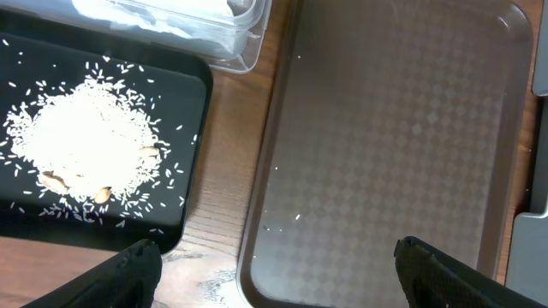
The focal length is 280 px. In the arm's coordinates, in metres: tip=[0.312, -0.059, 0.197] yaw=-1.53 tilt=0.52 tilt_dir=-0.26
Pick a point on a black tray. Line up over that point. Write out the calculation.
Black tray: at (57, 46)
Spot straight below the gripper: (243, 193)
Offset right in the picture: about -0.183 m
Offset up in the picture: about 0.146 m
Picture right, in the arm's axes = (cos(yaw), sin(yaw)) = (cos(-1.53), sin(-1.53)) = (0.041, -0.999)
Picture up, in the arm's axes = (-sin(yaw), cos(yaw)) = (0.999, 0.041)
Move = offset right * picture right + offset up * picture up = -0.183 * (0.041, -0.999) + 0.146 * (0.999, 0.041) = (0.138, 0.189) m
Target = tip + move = (0.312, -0.059) + (0.138, 0.189) = (0.450, 0.130) m
Length of the move = sqrt(0.138^2 + 0.189^2) = 0.234 m
Lined up to begin with (within 0.02 m)? 0.234 >= 0.02, so no
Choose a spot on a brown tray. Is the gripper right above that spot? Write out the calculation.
Brown tray: at (395, 124)
Spot straight below the gripper: (243, 193)
Offset right in the picture: about 0.175 m
Offset up in the picture: about 0.079 m
Picture right, in the arm's axes = (cos(yaw), sin(yaw)) = (cos(-1.53), sin(-1.53)) = (0.041, -0.999)
Picture up, in the arm's axes = (-sin(yaw), cos(yaw)) = (0.999, 0.041)
Move = offset right * picture right + offset up * picture up = 0.175 * (0.041, -0.999) + 0.079 * (0.999, 0.041) = (0.086, -0.172) m
Target = tip + move = (0.312, -0.059) + (0.086, -0.172) = (0.398, -0.231) m
Length of the move = sqrt(0.086^2 + (-0.172)^2) = 0.192 m
Lined up (within 0.02 m)? 0.192 >= 0.02, so no
